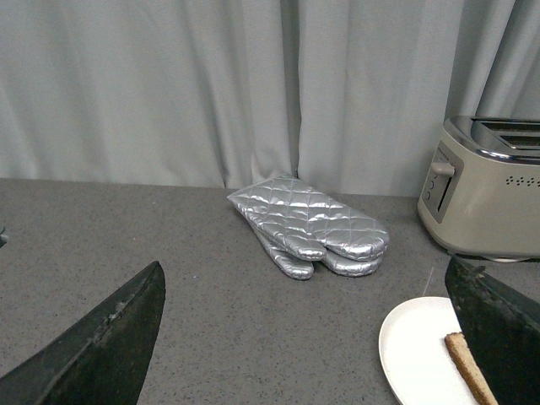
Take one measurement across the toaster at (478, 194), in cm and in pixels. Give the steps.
Real span ≈ 21.6 cm
Edges: (478, 117), (478, 255)
Span in pixels = 255 − 117 = 138 px
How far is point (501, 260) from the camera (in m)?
0.530
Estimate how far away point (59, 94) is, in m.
0.613
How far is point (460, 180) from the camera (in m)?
0.474
